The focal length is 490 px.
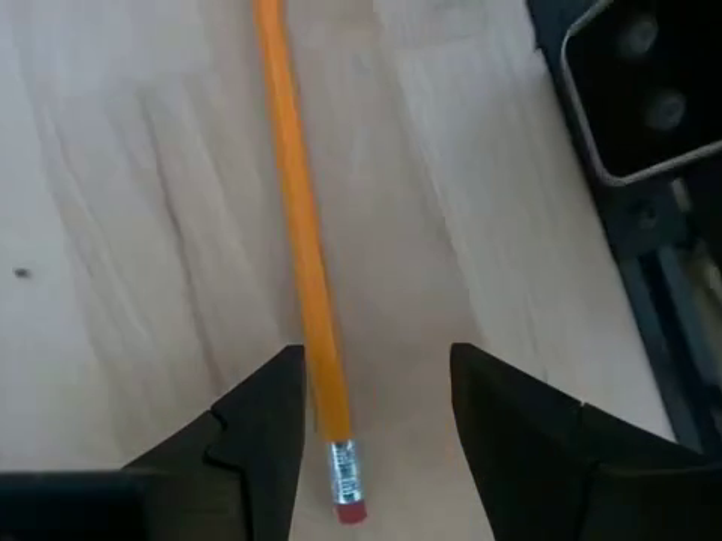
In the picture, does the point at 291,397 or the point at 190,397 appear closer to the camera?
the point at 291,397

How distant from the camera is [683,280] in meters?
0.137

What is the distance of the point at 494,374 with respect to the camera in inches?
3.46

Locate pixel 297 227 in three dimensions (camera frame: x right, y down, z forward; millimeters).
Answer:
(-16, -11, 120)

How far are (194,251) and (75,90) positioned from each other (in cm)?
5.0

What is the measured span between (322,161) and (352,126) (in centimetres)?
1.3

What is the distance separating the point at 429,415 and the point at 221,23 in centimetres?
11.4

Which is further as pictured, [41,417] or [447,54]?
[447,54]

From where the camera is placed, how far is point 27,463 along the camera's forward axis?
0.105m

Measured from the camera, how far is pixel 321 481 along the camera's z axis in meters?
0.116

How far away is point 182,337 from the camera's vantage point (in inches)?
4.50

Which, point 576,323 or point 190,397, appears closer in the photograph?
point 190,397

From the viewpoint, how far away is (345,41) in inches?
5.15

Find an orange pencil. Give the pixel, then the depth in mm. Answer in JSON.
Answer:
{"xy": [301, 257], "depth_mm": 120}

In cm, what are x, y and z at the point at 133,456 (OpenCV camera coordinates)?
(-5.3, 4.3, 10.9)

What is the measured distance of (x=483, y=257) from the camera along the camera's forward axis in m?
0.131

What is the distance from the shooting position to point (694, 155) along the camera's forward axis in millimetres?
109

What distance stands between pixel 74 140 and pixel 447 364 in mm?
108
